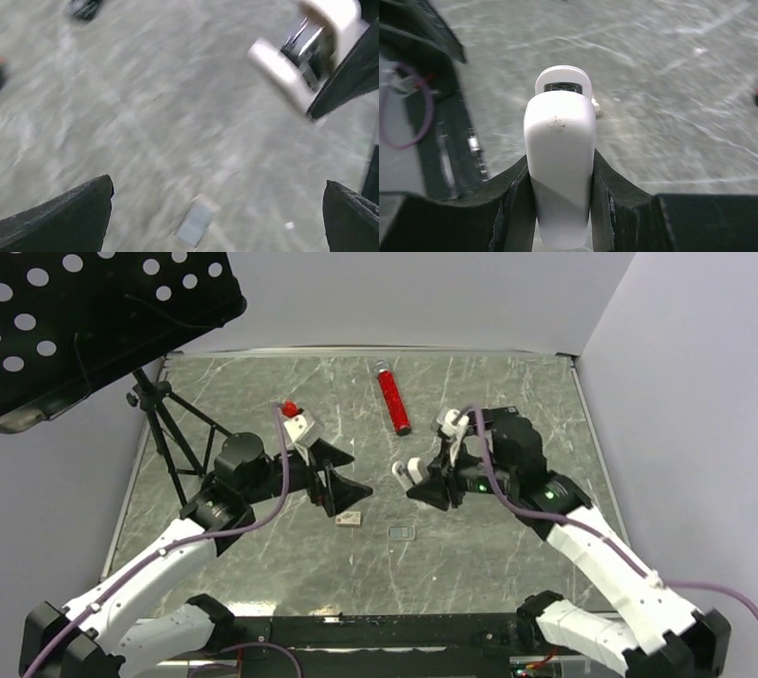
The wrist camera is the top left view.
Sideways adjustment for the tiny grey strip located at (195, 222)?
Should be 3.4 cm to the left.
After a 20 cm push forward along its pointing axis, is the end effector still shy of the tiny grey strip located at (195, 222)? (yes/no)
no
